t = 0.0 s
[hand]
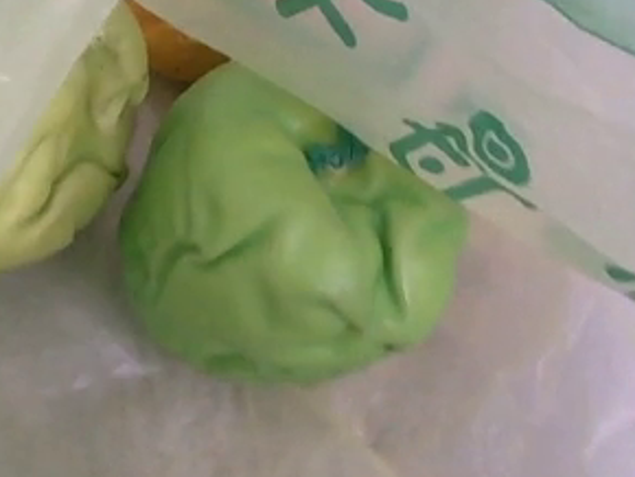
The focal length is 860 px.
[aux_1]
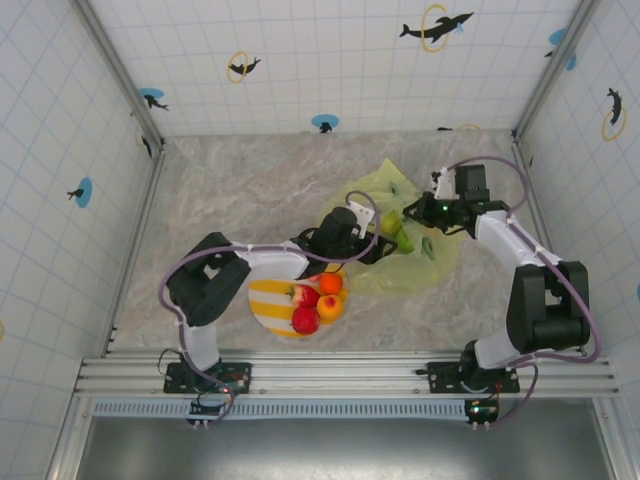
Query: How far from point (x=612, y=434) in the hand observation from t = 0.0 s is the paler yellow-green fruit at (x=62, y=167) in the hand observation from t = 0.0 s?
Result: 17.8 cm
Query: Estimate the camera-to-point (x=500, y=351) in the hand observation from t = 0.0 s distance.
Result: 24.0 cm
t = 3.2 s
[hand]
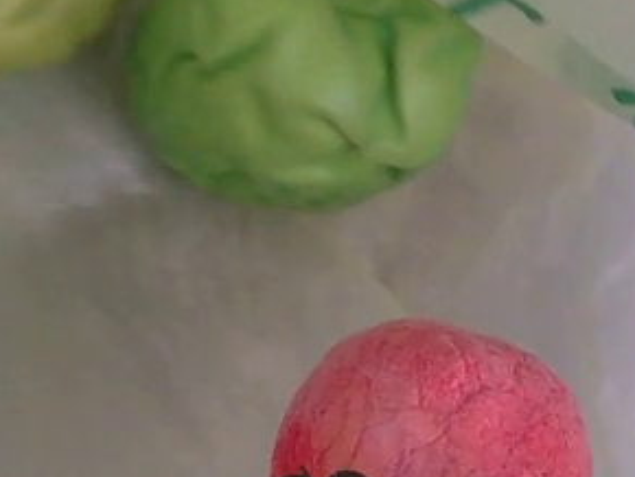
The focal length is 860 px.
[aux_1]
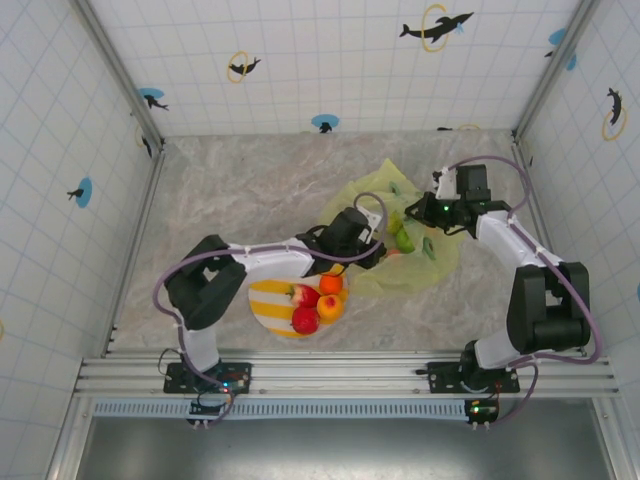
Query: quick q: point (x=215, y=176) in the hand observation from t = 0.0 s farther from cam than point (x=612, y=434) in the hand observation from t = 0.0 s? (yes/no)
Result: no
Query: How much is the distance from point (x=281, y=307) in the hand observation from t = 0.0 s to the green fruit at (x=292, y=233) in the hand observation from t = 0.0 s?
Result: 1.3 cm
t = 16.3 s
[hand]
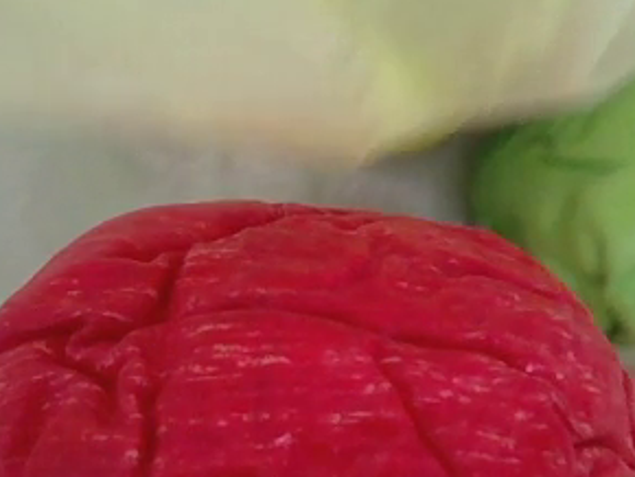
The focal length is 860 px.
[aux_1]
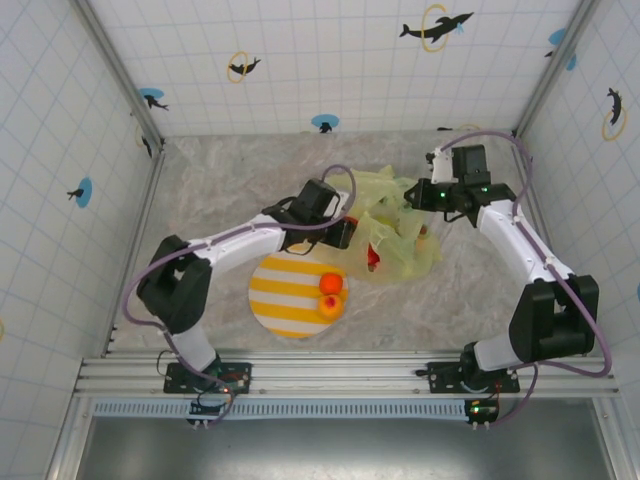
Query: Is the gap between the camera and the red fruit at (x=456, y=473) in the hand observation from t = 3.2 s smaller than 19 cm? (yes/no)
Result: yes
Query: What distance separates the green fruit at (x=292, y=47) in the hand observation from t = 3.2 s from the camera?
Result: 13.9 cm
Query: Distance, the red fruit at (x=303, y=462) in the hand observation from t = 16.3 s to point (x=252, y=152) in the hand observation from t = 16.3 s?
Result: 14.9 cm
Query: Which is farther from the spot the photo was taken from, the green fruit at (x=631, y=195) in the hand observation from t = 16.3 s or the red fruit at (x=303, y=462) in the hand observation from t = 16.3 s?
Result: the green fruit
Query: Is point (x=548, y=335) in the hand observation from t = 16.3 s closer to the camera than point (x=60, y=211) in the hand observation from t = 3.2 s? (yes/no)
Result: yes
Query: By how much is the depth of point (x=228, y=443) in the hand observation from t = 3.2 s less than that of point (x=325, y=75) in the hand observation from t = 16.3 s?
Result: 4.1 cm
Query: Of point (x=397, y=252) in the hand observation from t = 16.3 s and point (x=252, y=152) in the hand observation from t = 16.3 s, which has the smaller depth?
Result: point (x=397, y=252) in the hand observation from t = 16.3 s
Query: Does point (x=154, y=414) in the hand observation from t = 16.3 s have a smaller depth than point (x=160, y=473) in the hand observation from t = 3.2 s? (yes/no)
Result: yes
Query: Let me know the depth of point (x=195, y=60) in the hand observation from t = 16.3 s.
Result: 20.8 cm
